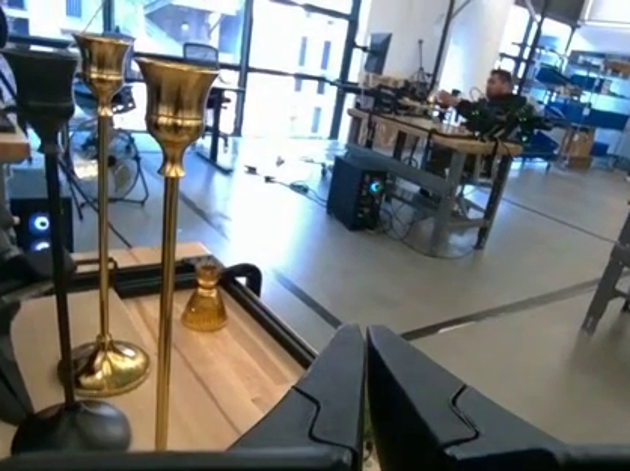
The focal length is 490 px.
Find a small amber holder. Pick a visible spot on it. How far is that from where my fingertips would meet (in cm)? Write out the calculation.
Where the fingertips would meet: at (375, 350), depth: about 10.9 cm
Small amber holder: at (204, 313), depth: about 72.2 cm
Forward = object depth - fingertip depth = 72.2 - 10.9 = 61.3 cm
Right of the fingertips: about -19.3 cm
Down from the fingertips: about 5.0 cm
Total distance = sqrt(forward^2 + right^2 + down^2) = sqrt(61.3^2 + (-19.3)^2 + 5.0^2) = 64.5 cm
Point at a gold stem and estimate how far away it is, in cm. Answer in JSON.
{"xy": [171, 196], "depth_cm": 21.4}
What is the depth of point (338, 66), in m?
5.156
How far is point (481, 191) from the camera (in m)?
3.954
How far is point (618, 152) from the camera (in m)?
5.192
